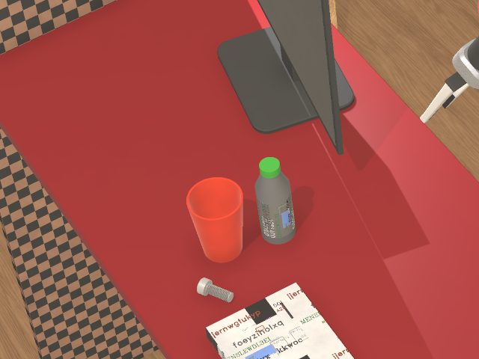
Calculate the distance from the bottle near (x=275, y=203) to the cup near (x=218, y=217). A rough figure will do.
Answer:
Approximately 11 centimetres.
Quick one: depth of the bolt near (x=213, y=290)? A rough figure will do.
Answer:
Approximately 304 centimetres.
Please report the distance between the lens and the monitor near (x=289, y=69). A rough figure will do.
Answer:
Approximately 332 centimetres.
Could you tell me how far apart the monitor near (x=289, y=69) and the bolt near (x=213, y=290) really are? A rough figure will do.
Answer:
Approximately 45 centimetres.
Let me know the depth of the bottle near (x=275, y=203). A rough figure will do.
Answer:
Approximately 304 centimetres.
What's the distance from my viewpoint to the spot at pixel (x=338, y=22)? A rough figure will do.
Answer:
Approximately 474 centimetres.
